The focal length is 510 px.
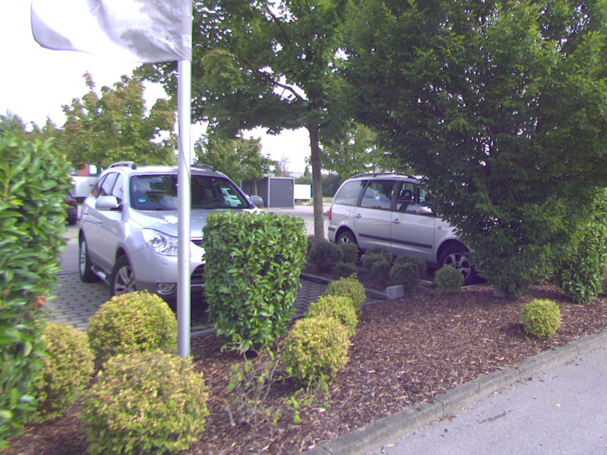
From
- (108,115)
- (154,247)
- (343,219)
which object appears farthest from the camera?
(108,115)

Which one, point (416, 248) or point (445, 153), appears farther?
point (416, 248)

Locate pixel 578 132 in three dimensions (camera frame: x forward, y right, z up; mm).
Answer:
(4485, 2583, 846)

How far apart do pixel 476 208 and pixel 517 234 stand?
0.59m

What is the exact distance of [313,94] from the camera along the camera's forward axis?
10.2 metres

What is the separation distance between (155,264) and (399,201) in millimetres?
4874

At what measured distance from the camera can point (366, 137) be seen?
5354 millimetres

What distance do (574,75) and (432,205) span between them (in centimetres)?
223

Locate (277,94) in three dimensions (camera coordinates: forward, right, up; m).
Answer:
(9.95, -0.49, 2.52)

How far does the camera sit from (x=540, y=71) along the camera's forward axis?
13.6ft

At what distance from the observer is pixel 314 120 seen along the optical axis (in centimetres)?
837

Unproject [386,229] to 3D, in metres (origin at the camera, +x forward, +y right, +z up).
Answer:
(9.02, 1.51, -0.03)

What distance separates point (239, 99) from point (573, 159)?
517cm

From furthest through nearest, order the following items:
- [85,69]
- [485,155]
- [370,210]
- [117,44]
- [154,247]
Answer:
1. [85,69]
2. [370,210]
3. [154,247]
4. [485,155]
5. [117,44]

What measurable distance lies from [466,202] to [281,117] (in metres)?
4.28

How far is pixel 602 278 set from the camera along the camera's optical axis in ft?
19.8

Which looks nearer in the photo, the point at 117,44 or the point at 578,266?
the point at 117,44

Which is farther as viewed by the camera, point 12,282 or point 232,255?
point 12,282

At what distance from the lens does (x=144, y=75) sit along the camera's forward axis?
8292 millimetres

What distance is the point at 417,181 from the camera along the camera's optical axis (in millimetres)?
5532

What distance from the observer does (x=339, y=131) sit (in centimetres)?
816

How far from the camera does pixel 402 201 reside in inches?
352

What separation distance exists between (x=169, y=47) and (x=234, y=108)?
173 inches
